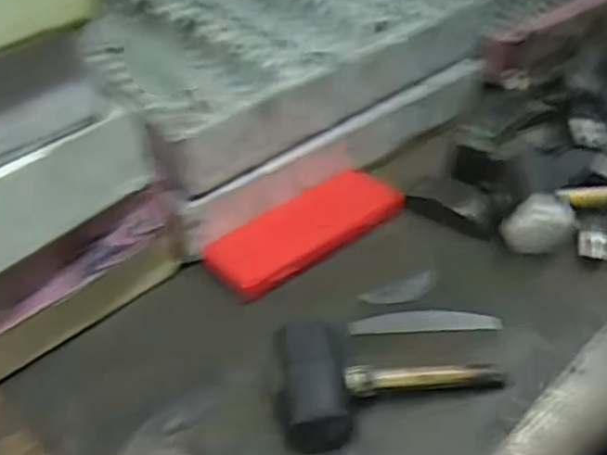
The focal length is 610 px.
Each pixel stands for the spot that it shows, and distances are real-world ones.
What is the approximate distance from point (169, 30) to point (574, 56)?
0.731 metres

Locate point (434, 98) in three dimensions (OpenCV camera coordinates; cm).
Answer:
(19.7, -19.3, 95.2)

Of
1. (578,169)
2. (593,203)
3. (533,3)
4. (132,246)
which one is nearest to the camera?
(132,246)

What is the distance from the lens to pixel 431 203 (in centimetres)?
81.3

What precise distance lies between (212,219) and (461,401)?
13.99 inches

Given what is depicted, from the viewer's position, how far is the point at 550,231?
0.740 meters

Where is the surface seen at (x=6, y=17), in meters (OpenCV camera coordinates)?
(-0.213, -0.150, 0.437)

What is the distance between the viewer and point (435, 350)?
0.675m

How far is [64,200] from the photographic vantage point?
0.534m

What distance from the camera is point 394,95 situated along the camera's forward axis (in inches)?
34.51

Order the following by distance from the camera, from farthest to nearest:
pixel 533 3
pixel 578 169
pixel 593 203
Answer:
pixel 533 3
pixel 578 169
pixel 593 203

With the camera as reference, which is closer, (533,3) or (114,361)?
(114,361)

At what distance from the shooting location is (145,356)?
26.52 inches

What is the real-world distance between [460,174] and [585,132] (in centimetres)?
26.7

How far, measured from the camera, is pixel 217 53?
831mm

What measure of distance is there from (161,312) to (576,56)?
2.966ft

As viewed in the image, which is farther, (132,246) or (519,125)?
(519,125)

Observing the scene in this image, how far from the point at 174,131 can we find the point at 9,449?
0.361 meters

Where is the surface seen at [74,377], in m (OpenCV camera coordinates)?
(-0.240, 0.158, 0.616)

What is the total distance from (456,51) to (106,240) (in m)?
0.605

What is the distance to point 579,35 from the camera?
3.814ft

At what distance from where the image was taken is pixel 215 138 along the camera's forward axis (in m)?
0.671
